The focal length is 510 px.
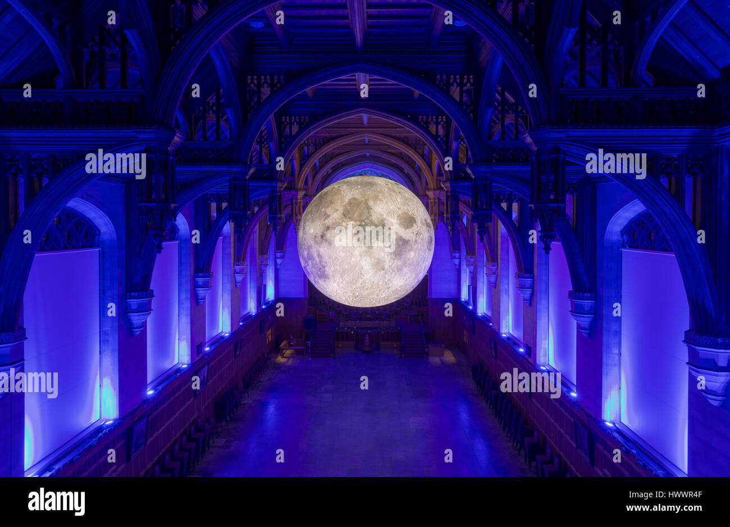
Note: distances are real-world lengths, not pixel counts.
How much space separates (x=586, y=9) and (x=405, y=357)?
57.0 ft

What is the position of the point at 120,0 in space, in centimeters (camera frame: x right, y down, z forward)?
(-287, -308, 594)

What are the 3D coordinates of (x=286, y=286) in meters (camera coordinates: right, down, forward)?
(-4.34, 1.25, 27.86)

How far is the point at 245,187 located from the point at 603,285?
7124 mm

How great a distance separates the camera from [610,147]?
620 centimetres

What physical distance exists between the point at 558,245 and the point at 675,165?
5728 mm

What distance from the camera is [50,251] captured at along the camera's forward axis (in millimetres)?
7824

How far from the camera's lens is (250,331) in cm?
1991

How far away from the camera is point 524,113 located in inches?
431

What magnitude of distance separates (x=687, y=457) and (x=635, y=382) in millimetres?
1683

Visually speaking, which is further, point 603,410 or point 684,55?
point 603,410

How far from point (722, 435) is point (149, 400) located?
32.6 ft

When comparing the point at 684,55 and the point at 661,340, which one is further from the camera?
the point at 661,340

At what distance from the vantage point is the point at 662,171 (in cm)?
631

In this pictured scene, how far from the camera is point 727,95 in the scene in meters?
5.98

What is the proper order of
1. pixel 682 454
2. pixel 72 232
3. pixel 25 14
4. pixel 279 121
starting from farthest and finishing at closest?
pixel 279 121 → pixel 72 232 → pixel 682 454 → pixel 25 14

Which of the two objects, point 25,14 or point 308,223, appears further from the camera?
point 308,223

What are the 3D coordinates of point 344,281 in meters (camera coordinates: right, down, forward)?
(-0.30, 0.27, 7.39)

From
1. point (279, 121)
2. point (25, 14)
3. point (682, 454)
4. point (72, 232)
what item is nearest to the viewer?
point (25, 14)

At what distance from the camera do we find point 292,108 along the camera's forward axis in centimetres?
1384

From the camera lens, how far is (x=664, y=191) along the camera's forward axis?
20.6 feet

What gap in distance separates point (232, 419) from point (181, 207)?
710 cm

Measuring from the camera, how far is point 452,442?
42.7 feet
